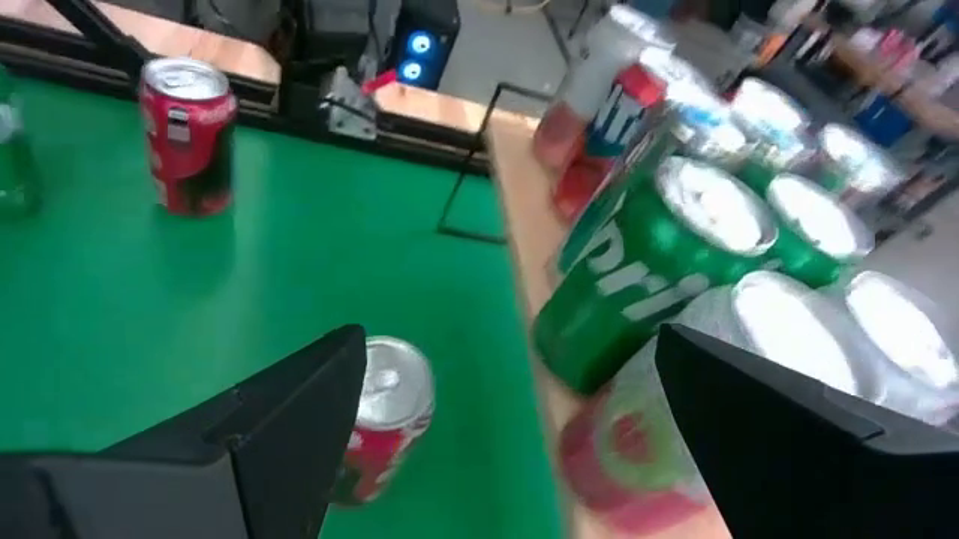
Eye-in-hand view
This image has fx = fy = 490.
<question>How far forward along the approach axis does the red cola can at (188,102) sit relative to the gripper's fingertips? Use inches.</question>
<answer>I'd say 11 in.</answer>
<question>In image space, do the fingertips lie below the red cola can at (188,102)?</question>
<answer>Yes.</answer>
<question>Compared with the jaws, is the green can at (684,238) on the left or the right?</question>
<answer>That's right.</answer>
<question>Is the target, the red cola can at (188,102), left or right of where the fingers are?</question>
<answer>left</answer>
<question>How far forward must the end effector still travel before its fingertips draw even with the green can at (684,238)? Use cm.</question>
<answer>Close to 8 cm.</answer>
